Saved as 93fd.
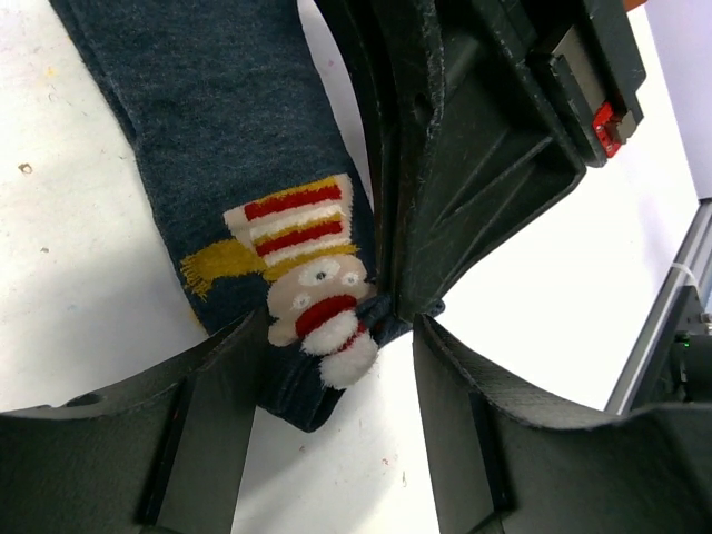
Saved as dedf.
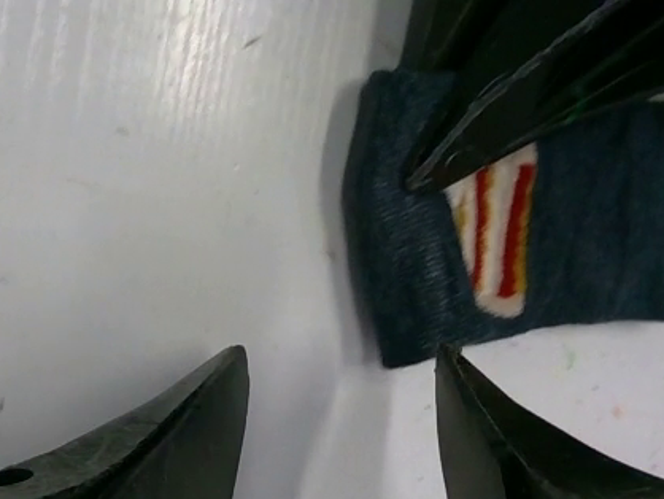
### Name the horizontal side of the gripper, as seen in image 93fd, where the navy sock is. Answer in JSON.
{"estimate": "left"}

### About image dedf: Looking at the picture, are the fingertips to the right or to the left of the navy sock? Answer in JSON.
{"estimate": "left"}

